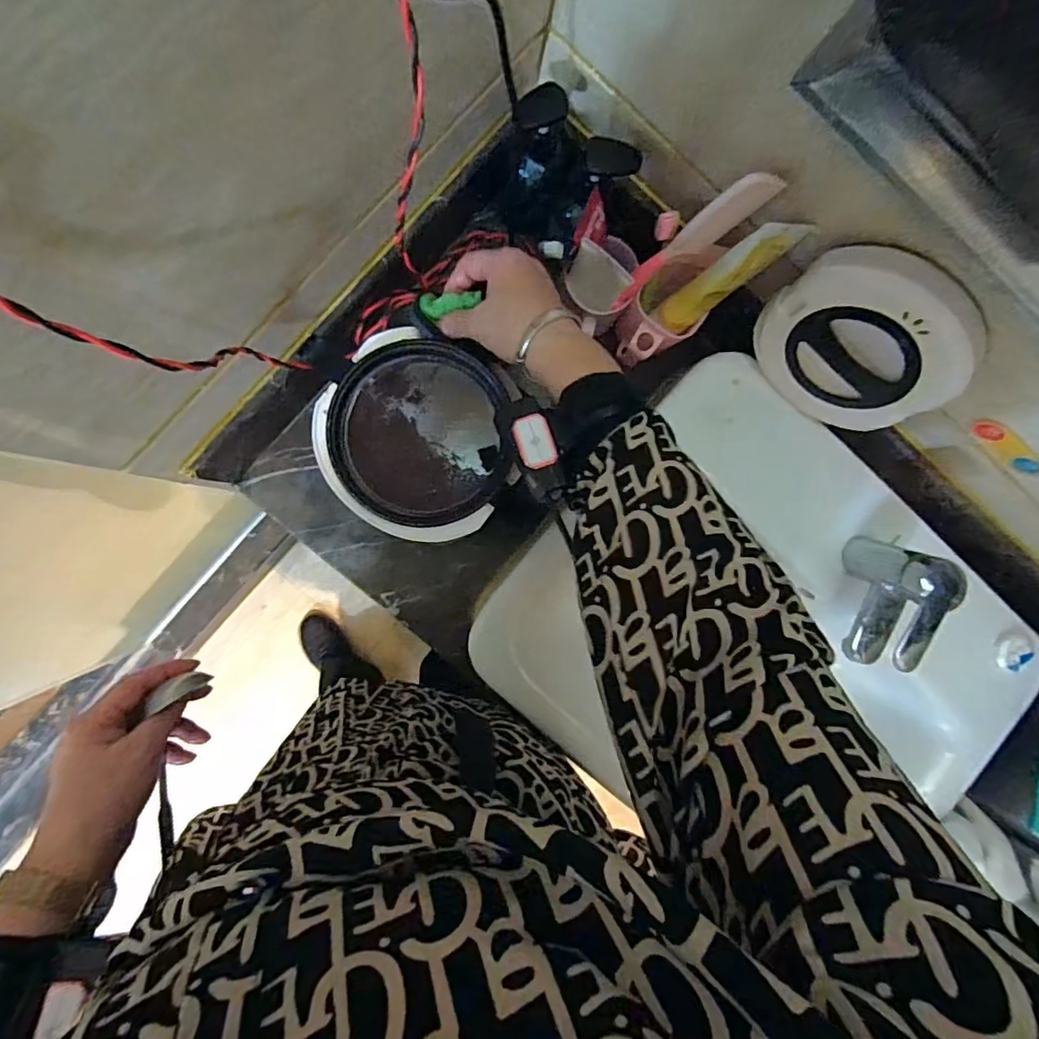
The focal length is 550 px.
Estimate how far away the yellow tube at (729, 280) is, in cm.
52.5
